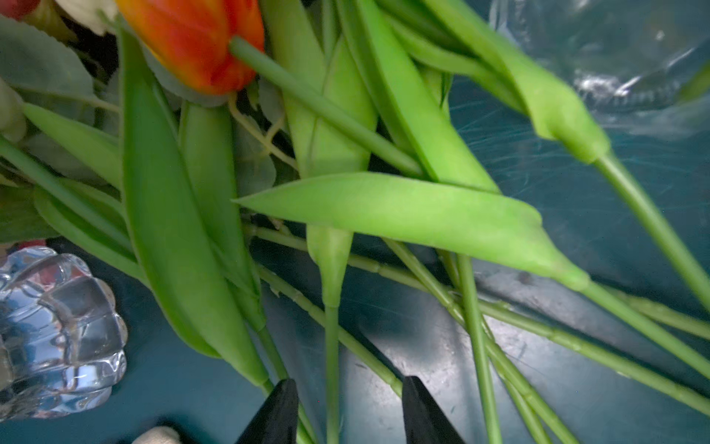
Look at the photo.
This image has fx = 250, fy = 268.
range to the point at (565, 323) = 10.3 centimeters
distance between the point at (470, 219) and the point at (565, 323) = 7.3 centimeters
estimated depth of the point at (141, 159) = 7.0 centimeters
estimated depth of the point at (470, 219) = 7.2 centimeters
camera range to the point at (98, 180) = 10.2 centimeters
